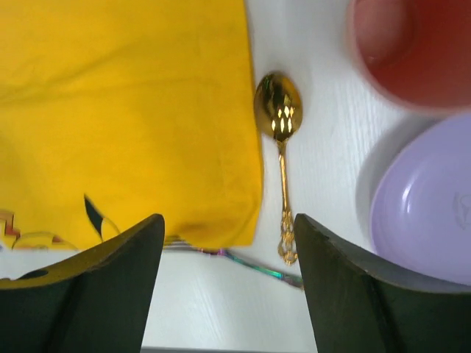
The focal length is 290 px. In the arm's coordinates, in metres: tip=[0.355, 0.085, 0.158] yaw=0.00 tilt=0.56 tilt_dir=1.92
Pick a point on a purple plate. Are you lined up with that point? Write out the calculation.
Purple plate: at (421, 209)
Where the gripper would land: (261, 150)
Error right in the picture ≈ 0.154 m
Error up in the picture ≈ -0.048 m
Picture right, in the arm's axes = (cos(yaw), sin(yaw)) = (cos(0.00), sin(0.00)) = (1.000, 0.000)
Picture up, in the arm's axes = (-sin(yaw), cos(yaw)) = (0.000, 1.000)
Move = error right * picture right + error up * picture up = 0.154 * (1.000, 0.000) + (-0.048) * (0.000, 1.000) = (0.154, -0.048) m
Goal = tip + move = (0.355, 0.085) + (0.154, -0.048) = (0.509, 0.037) m
Distance to move = sqrt(0.154^2 + (-0.048)^2) = 0.161 m
Lined up (within 0.02 m)? 0.161 >= 0.02, so no
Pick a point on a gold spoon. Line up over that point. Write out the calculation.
Gold spoon: at (277, 102)
Where the gripper would land: (261, 150)
Error right in the picture ≈ 0.014 m
Error up in the picture ≈ 0.048 m
Picture right, in the arm's axes = (cos(yaw), sin(yaw)) = (cos(0.00), sin(0.00)) = (1.000, 0.000)
Picture up, in the arm's axes = (-sin(yaw), cos(yaw)) = (0.000, 1.000)
Move = error right * picture right + error up * picture up = 0.014 * (1.000, 0.000) + 0.048 * (0.000, 1.000) = (0.014, 0.048) m
Goal = tip + move = (0.355, 0.085) + (0.014, 0.048) = (0.369, 0.133) m
Distance to move = sqrt(0.014^2 + 0.048^2) = 0.050 m
Already lined up (within 0.02 m)? 0.050 >= 0.02, so no
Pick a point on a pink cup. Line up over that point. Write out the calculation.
Pink cup: at (409, 45)
Where the gripper would land: (261, 150)
Error right in the picture ≈ 0.114 m
Error up in the picture ≈ 0.093 m
Picture right, in the arm's axes = (cos(yaw), sin(yaw)) = (cos(0.00), sin(0.00)) = (1.000, 0.000)
Picture up, in the arm's axes = (-sin(yaw), cos(yaw)) = (0.000, 1.000)
Move = error right * picture right + error up * picture up = 0.114 * (1.000, 0.000) + 0.093 * (0.000, 1.000) = (0.114, 0.093) m
Goal = tip + move = (0.355, 0.085) + (0.114, 0.093) = (0.469, 0.178) m
Distance to move = sqrt(0.114^2 + 0.093^2) = 0.147 m
Already lined up (within 0.02 m)? 0.147 >= 0.02, so no
